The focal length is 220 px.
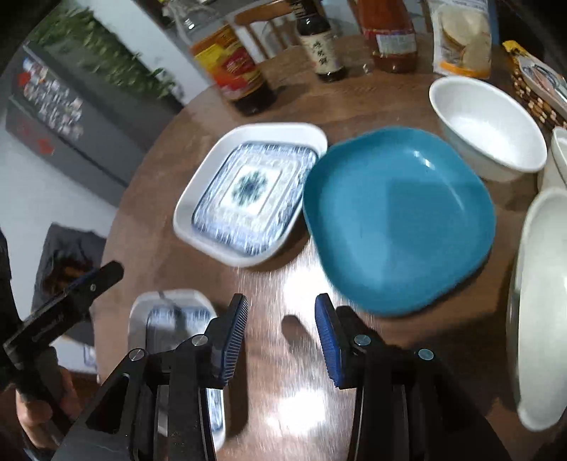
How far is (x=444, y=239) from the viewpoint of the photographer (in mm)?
125

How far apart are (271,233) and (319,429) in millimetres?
167

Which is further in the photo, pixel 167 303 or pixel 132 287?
pixel 132 287

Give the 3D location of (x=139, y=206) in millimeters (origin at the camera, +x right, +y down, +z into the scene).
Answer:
(-267, -69, 343)

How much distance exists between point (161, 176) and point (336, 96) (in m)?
0.317

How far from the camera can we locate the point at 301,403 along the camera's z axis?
130 millimetres

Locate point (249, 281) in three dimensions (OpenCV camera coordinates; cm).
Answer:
(-2.8, 3.4, 18.7)

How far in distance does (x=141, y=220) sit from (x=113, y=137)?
934mm

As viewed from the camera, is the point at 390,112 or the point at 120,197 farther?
the point at 120,197

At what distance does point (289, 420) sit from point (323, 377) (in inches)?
1.81

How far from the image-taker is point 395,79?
0.208 metres

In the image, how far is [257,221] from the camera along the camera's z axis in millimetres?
202

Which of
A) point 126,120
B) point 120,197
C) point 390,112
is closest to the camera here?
point 390,112

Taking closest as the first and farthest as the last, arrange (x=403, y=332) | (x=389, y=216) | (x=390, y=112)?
(x=403, y=332), (x=389, y=216), (x=390, y=112)

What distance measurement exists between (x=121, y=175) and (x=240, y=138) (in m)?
1.295

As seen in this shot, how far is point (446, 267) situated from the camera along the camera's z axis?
4.53 inches

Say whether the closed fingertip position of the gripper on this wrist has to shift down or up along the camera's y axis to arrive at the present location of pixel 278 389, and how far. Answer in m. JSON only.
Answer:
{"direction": "down", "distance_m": 0.075}

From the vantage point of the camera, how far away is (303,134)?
0.695ft

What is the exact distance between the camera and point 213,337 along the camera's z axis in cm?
8.1

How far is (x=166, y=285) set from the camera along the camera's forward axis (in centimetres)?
23.1

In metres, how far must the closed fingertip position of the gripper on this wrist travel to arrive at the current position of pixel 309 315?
0.036

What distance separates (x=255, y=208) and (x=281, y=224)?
0.036m

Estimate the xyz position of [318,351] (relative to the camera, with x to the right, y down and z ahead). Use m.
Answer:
(0.027, 0.078, 0.142)

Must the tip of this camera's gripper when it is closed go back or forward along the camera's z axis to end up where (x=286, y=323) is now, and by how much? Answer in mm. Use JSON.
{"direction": "forward", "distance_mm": 30}

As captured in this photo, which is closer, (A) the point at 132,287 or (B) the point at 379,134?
(B) the point at 379,134

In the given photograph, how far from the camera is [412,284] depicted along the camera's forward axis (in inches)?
4.81

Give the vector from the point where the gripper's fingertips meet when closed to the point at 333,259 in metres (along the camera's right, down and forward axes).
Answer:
(0.034, -0.025, 0.018)
